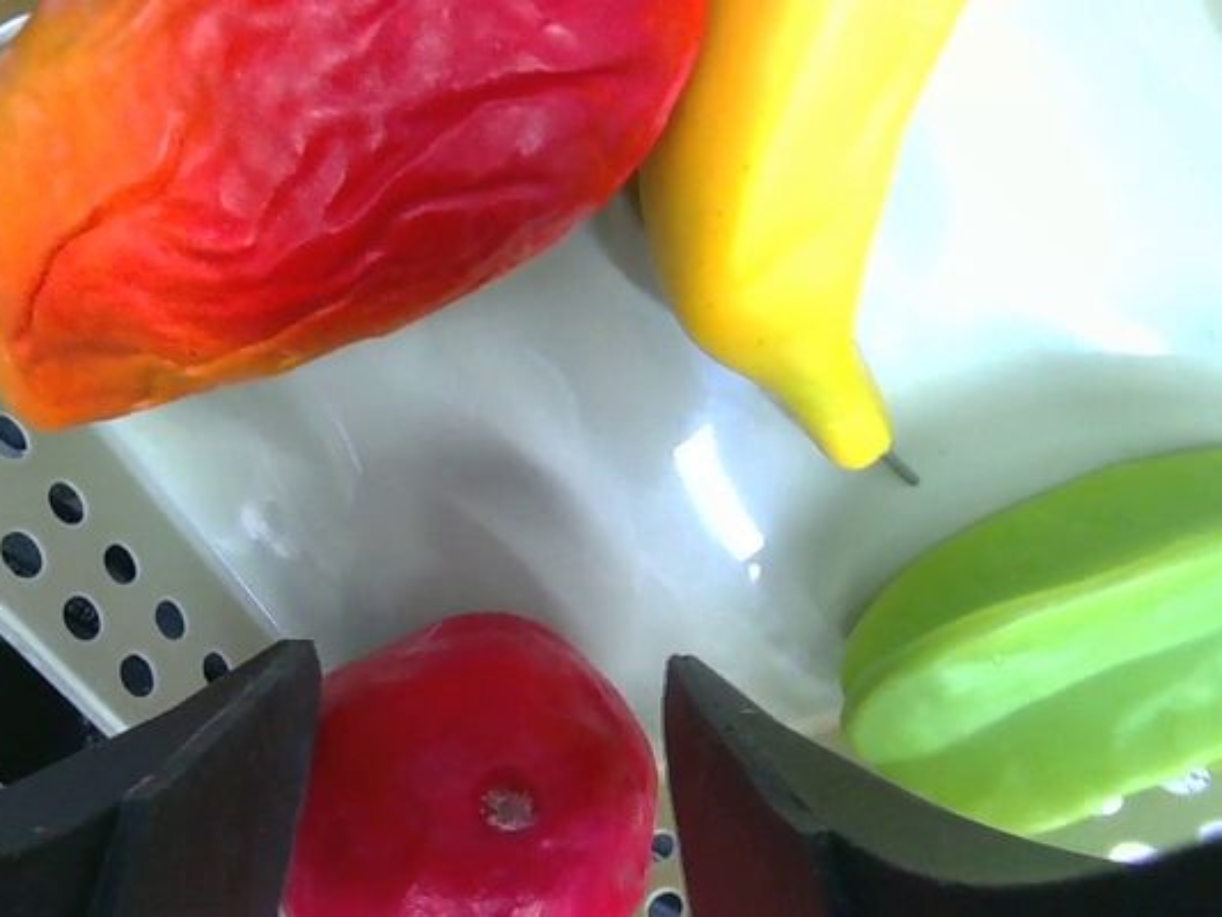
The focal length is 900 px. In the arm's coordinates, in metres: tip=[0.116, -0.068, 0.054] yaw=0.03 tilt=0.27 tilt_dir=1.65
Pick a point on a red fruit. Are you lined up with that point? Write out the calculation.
Red fruit: pixel (473, 837)
Spot straight below the gripper: (483, 674)
Gap right in the picture: about 0.001 m
Gap up in the picture: about -0.003 m
Picture right, in the arm's axes = (cos(yaw), sin(yaw)) = (cos(0.03), sin(0.03)) = (1.000, 0.030)
Picture up, in the arm's axes = (-sin(yaw), cos(yaw)) = (-0.030, 1.000)
Move = gap right * picture right + gap up * picture up = 0.001 * (1.000, 0.030) + (-0.003) * (-0.030, 1.000) = (0.001, -0.003) m
Goal = tip + move = (0.116, -0.068) + (0.001, -0.003) = (0.117, -0.071) m
Distance to move = sqrt(0.001^2 + (-0.003)^2) = 0.003 m
Lined up (within 0.02 m)? 0.003 < 0.02, so yes
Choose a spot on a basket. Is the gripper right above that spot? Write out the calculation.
Basket: pixel (569, 471)
Spot straight below the gripper: (483, 674)
Gap right in the picture: about 0.015 m
Gap up in the picture: about 0.016 m
Picture right, in the arm's axes = (cos(yaw), sin(yaw)) = (cos(0.03), sin(0.03)) = (1.000, 0.030)
Picture up, in the arm's axes = (-sin(yaw), cos(yaw)) = (-0.030, 1.000)
Move = gap right * picture right + gap up * picture up = 0.015 * (1.000, 0.030) + 0.016 * (-0.030, 1.000) = (0.015, 0.016) m
Goal = tip + move = (0.116, -0.068) + (0.015, 0.016) = (0.131, -0.052) m
Distance to move = sqrt(0.015^2 + 0.016^2) = 0.022 m
Lined up (within 0.02 m)? 0.022 >= 0.02, so no
